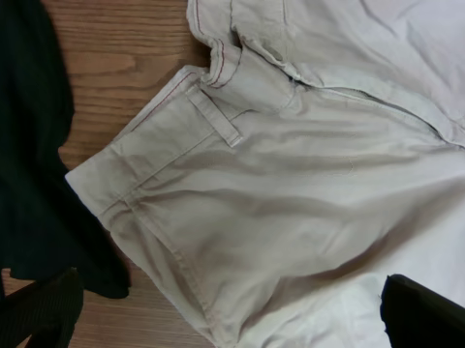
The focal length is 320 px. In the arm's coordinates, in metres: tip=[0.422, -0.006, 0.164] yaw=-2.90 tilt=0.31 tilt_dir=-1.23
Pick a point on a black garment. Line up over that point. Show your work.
Black garment: at (8, 218)
Spot straight below the gripper: (240, 186)
Error right in the picture ≈ -0.194 m
Error up in the picture ≈ -0.028 m
Picture right, in the arm's axes = (cos(yaw), sin(yaw)) = (cos(-2.90), sin(-2.90)) = (-0.971, -0.239)
Picture up, in the arm's axes = (-sin(yaw), cos(yaw)) = (0.239, -0.971)
Move = error right · picture right + error up · picture up = -0.194 · (-0.971, -0.239) + (-0.028) · (0.239, -0.971) = (0.182, 0.074) m
Target = tip + move = (0.422, -0.006) + (0.182, 0.074) = (0.604, 0.068) m
Distance to move = √(0.182² + 0.074²) = 0.196 m
Already lined up (within 0.02 m)? 0.196 ≥ 0.02, so no
